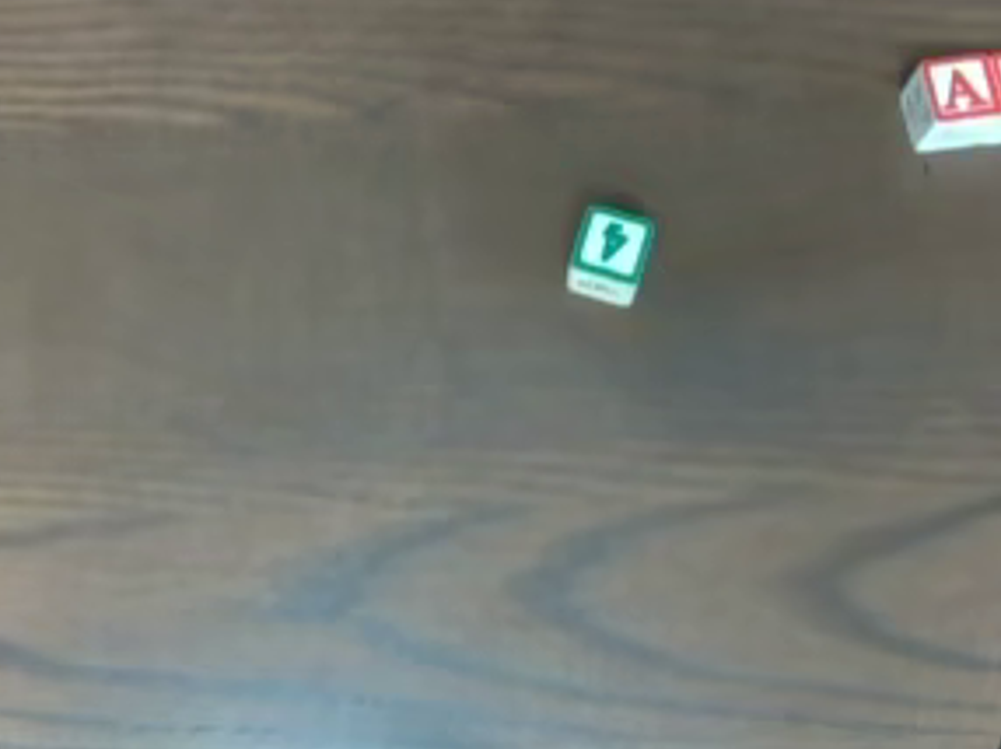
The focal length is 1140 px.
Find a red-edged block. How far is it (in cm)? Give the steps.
Position in the image: (981, 99)
Edges: (982, 52), (993, 143)
Size in the image = √((993 − 982)² + (143 − 52)²) = 92 px
Physical size ≈ 3.9 cm
Depth = focal length × physical size ÷ size in the image = 1140 × 3.9 ÷ 92 = 48.3 cm
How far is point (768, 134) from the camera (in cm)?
51.3
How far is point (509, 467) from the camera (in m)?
0.480
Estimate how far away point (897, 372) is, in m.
0.482
